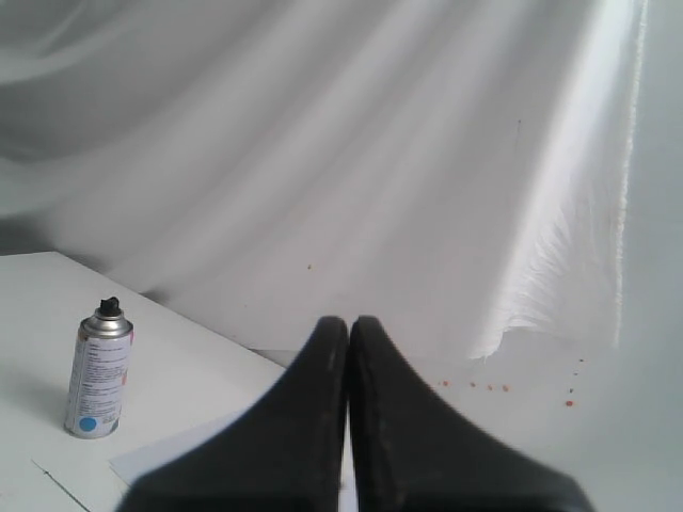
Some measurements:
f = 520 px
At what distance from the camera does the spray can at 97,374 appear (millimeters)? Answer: Somewhere near 595mm.
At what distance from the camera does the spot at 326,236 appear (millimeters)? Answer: Somewhere near 813mm.
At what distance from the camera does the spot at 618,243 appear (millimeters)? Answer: Somewhere near 616mm.
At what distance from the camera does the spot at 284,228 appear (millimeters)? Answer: Somewhere near 854mm.
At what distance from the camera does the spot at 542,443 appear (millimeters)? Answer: Somewhere near 697mm.
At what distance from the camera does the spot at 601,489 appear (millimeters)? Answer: Somewhere near 668mm.
